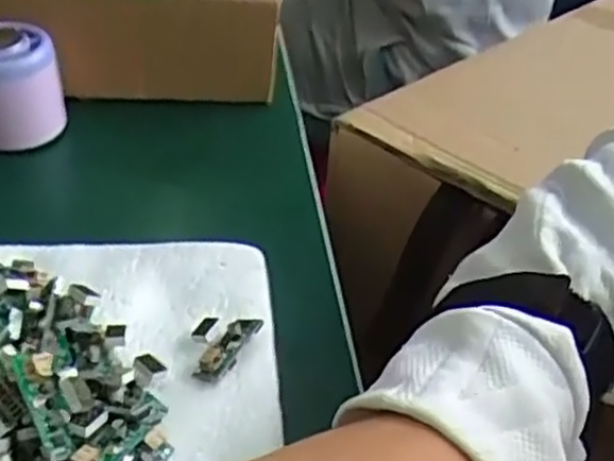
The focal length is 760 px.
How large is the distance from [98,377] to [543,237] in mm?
177

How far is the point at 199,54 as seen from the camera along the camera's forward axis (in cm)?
47.2

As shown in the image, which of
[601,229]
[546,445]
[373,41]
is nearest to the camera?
[546,445]

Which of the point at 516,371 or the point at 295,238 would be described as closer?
the point at 516,371

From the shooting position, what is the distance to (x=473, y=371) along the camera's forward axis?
229 millimetres

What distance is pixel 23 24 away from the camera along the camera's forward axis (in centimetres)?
43.6

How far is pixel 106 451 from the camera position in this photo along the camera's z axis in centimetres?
26.4

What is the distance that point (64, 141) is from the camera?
461 millimetres

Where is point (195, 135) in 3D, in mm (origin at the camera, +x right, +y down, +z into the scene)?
(-71, -60, 489)

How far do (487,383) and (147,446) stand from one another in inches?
5.00

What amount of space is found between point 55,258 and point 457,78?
35.0cm

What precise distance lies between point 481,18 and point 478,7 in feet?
0.091

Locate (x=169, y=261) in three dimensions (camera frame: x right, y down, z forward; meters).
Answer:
(-0.066, 0.015, 0.366)

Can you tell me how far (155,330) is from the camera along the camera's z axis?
0.334 metres

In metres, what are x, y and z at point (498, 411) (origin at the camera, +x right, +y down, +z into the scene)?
(0.056, 0.053, 0.218)

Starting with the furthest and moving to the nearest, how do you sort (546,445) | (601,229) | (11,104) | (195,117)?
(195,117)
(11,104)
(601,229)
(546,445)

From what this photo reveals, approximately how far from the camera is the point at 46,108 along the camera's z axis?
0.441 metres

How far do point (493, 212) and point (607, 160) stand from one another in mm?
128

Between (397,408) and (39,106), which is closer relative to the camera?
(397,408)

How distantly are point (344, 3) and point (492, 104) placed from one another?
1.043 feet

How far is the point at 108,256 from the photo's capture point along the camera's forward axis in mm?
366

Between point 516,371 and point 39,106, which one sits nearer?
point 516,371

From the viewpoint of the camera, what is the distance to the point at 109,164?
473mm
